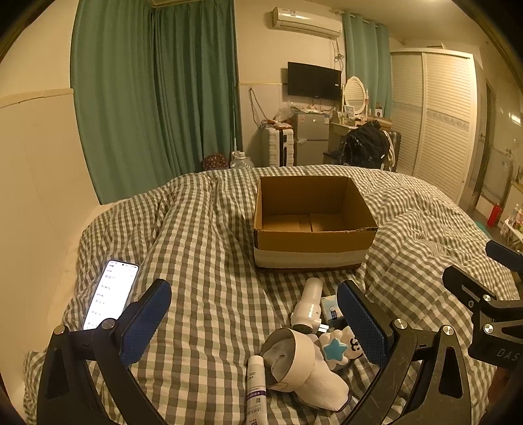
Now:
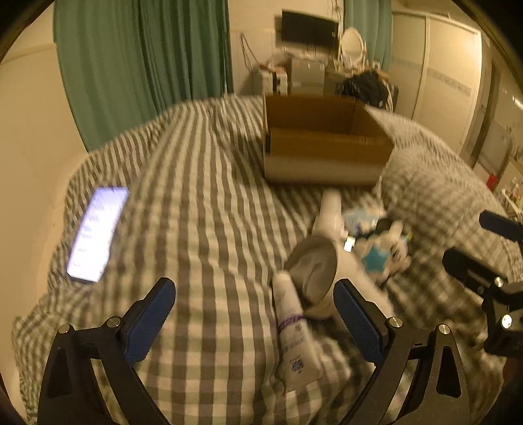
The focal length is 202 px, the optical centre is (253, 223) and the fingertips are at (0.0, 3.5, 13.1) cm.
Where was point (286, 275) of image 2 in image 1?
[258, 359]
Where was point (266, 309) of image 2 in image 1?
[238, 383]
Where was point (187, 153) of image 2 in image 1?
[186, 243]
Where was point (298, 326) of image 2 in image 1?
[258, 399]
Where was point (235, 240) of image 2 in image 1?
[219, 330]
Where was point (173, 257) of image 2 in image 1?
[170, 344]
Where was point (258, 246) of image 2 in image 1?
[240, 333]
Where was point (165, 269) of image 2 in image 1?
[164, 352]
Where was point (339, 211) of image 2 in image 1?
[319, 298]
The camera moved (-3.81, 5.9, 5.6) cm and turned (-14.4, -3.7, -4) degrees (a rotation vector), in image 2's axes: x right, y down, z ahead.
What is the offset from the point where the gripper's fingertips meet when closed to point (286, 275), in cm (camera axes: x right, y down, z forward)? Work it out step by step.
Match in image 1: (258, 359)
Lens distortion: too large to triangulate
Estimated depth ≈ 19.4 cm
Right of the camera ≈ 3.3 cm
Down from the camera ≈ 5.1 cm
From the fingertips = (right, down, depth) - fingertips = (3.3, 5.1, 19.4) - (0.0, 3.5, 13.1) = (3.3, 1.6, 6.3) cm
Between the fingers? no
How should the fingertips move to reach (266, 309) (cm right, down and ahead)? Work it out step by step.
Match in image 1: (238, 383)
Lens distortion: too large to triangulate
Estimated depth ≈ 15.8 cm
Right of the camera ≈ 1.1 cm
Down from the camera ≈ 7.1 cm
From the fingertips = (right, down, depth) - fingertips = (1.1, 7.1, 15.8) - (0.0, 3.5, 13.1) = (1.1, 3.6, 2.7) cm
Between the fingers? no
